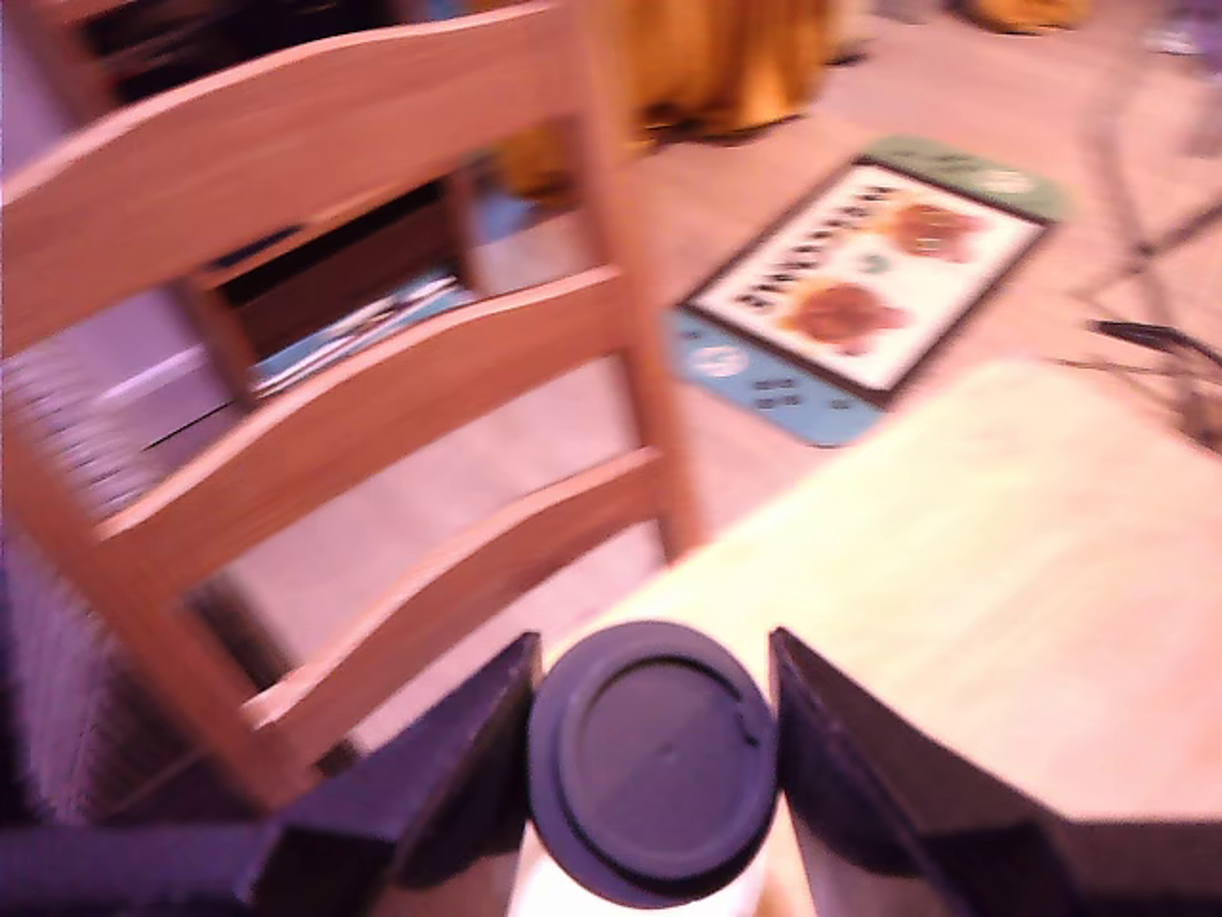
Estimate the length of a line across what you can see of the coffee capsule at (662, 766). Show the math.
Actual size ≈ 3.2 cm
Edge pixels: (527, 766), (774, 766)
Size in the image = 774 − 527 = 247 px
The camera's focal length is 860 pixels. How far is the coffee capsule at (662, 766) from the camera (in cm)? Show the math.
Depth = focal length × actual size ÷ size in the image = 860 × 3.2 ÷ 247 = 11.1 cm
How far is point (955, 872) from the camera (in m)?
0.07
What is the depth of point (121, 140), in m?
0.30
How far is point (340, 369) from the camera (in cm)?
40.9
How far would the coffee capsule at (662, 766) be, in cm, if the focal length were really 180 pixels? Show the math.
Depth = focal length × actual size ÷ size in the image = 180 × 3.2 ÷ 247 = 2.3 cm
